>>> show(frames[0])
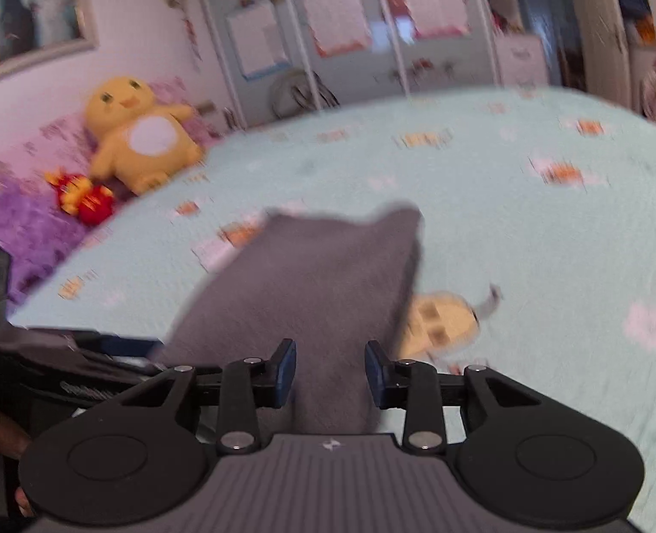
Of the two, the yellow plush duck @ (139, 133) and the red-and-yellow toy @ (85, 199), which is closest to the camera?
red-and-yellow toy
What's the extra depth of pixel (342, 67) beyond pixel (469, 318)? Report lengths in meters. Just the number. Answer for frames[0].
1.800
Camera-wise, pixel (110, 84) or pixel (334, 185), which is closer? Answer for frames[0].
pixel (334, 185)
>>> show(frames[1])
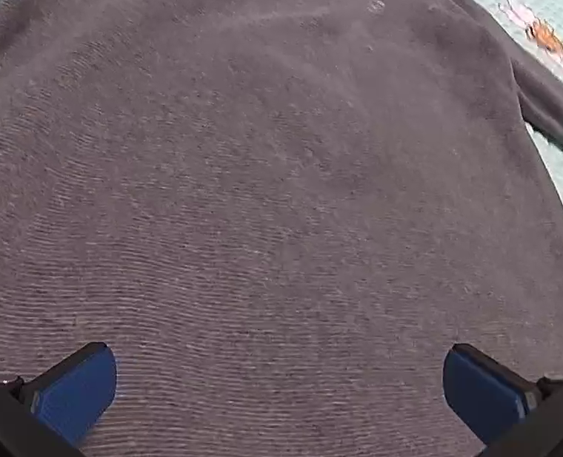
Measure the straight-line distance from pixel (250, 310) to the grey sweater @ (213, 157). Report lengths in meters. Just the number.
0.075
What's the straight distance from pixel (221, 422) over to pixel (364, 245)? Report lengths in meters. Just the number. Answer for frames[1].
0.113
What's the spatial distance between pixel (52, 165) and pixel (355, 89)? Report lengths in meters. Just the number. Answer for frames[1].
0.184
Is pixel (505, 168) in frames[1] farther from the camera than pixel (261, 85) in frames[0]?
no
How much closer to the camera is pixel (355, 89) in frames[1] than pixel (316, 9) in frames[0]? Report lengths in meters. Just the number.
1.467
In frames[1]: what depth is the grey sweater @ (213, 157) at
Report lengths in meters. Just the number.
0.250
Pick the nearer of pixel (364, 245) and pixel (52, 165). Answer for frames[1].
pixel (52, 165)
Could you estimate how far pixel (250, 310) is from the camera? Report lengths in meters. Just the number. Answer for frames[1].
0.217
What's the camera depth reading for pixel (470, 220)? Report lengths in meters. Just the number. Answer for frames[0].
0.356
